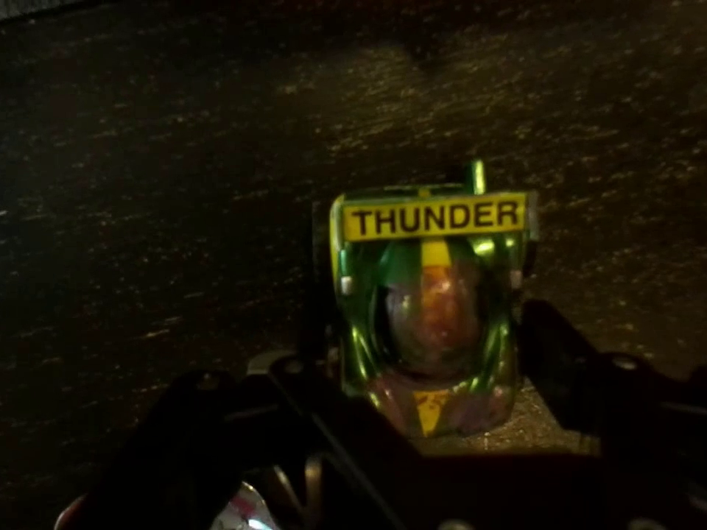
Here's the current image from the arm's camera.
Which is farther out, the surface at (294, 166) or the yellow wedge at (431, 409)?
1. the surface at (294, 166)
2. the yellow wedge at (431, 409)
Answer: 1.
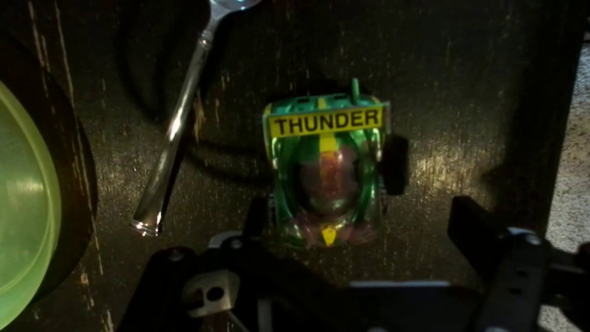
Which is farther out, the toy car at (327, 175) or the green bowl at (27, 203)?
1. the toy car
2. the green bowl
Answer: 2.
